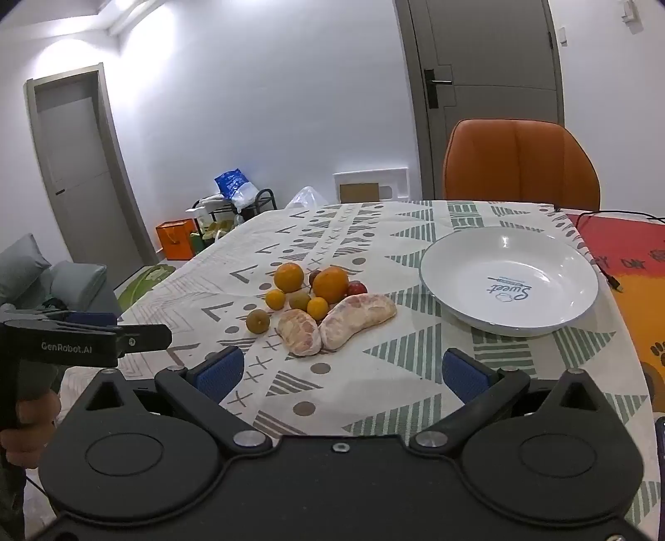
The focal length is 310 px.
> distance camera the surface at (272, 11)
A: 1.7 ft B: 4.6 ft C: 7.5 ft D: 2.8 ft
B
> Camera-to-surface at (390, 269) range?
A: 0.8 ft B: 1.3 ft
B
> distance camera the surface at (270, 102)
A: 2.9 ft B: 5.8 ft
B
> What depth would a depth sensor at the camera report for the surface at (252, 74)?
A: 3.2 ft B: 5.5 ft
B
